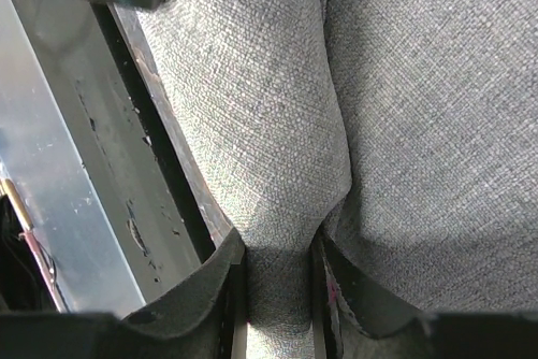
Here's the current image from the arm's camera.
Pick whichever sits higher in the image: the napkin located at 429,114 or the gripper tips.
the napkin located at 429,114
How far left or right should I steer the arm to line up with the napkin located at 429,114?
right: 3.9 cm
